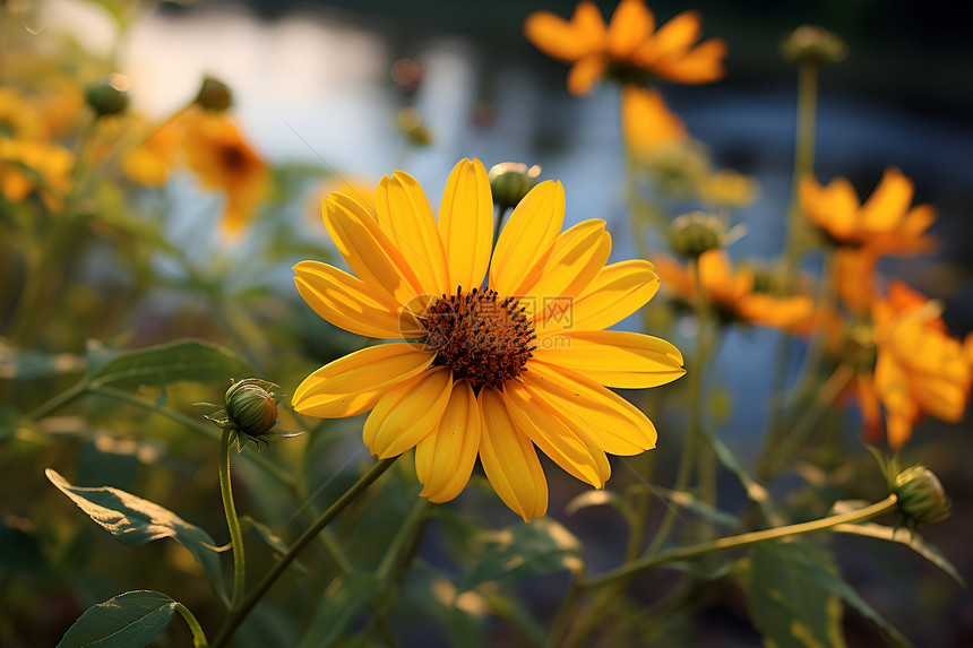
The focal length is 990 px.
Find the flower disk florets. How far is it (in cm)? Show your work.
Position in the image: (480, 336)
Opposite edges: (425, 316), (531, 355)
Size in pixels = √((531 - 425)² + (355 - 316)²) = 113 px
Real size ≈ 2.0 cm
Distance from the camera = focal length · real size / size in pixels = 990 · 2.0 / 113 = 17.5 cm
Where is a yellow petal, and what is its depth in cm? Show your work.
Position in the image: (613, 357)
Opposite edges: (537, 347), (685, 370)
Size in pixels = √((685 - 537)² + (370 - 347)²) = 150 px
Real size ≈ 2.6 cm
Distance from the camera = focal length · real size / size in pixels = 990 · 2.6 / 150 = 17.2 cm
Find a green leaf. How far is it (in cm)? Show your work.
Position in the image: (143, 523)
Opposite edges: (45, 473), (222, 572)
Size in pixels = √((222 - 45)² + (572 - 473)²) = 203 px
Real size ≈ 3.2 cm
Distance from the camera = focal length · real size / size in pixels = 990 · 3.2 / 203 = 15.6 cm
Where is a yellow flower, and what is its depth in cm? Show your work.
Position in the image: (483, 336)
Opposite edges: (303, 261), (653, 431)
Size in pixels = √((653 - 303)² + (431 - 261)²) = 389 px
Real size ≈ 6.6 cm
Distance from the camera = focal length · real size / size in pixels = 990 · 6.6 / 389 = 16.8 cm
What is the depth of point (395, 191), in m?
0.16
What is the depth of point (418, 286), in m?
0.17
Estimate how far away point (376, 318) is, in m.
0.16
